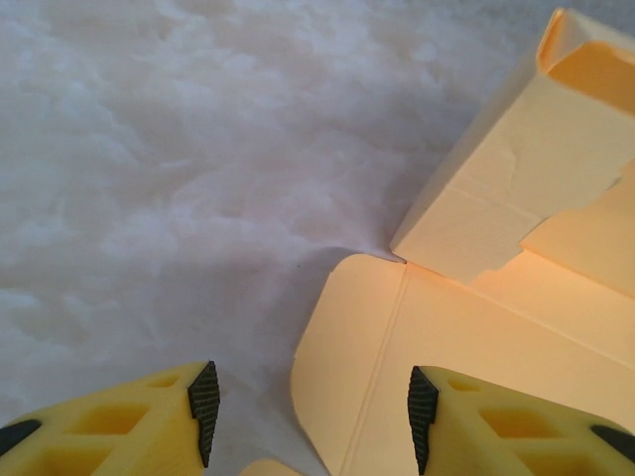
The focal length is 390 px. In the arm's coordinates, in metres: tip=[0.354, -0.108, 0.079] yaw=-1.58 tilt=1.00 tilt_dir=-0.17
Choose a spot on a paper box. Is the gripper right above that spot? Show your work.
Paper box: pixel (512, 293)
Going straight down, the gripper lands at: (272, 414)
Gap right in the picture ≈ 0.117 m
Gap up in the picture ≈ 0.060 m
Picture right, in the arm's axes = (cos(yaw), sin(yaw)) = (cos(-1.58), sin(-1.58)) = (-0.009, -1.000)
Picture up, in the arm's axes = (-sin(yaw), cos(yaw)) = (1.000, -0.009)
Move = gap right × picture right + gap up × picture up = 0.117 × (-0.009, -1.000) + 0.060 × (1.000, -0.009) = (0.059, -0.118) m
New position = tip + move = (0.354, -0.108) + (0.059, -0.118) = (0.413, -0.226) m
Distance to move = √(0.059² + (-0.118)²) = 0.132 m
Lined up (within 0.02 m)? 0.132 ≥ 0.02, so no
